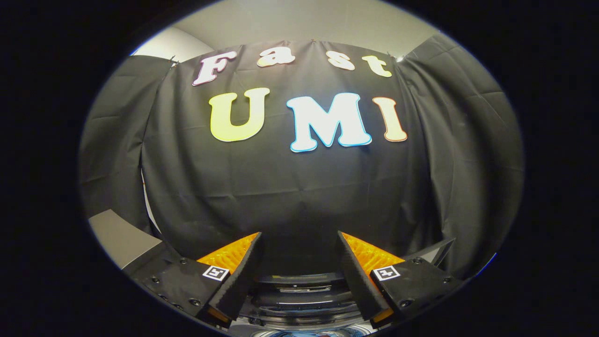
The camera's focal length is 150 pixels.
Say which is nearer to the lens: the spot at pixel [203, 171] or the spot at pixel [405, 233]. the spot at pixel [203, 171]
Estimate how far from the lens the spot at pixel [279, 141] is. 25.4 inches
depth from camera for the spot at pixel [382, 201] 26.3 inches
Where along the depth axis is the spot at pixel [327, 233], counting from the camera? 25.4 inches
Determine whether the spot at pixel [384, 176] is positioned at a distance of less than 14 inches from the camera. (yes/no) no
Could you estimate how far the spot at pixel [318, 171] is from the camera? 25.0 inches
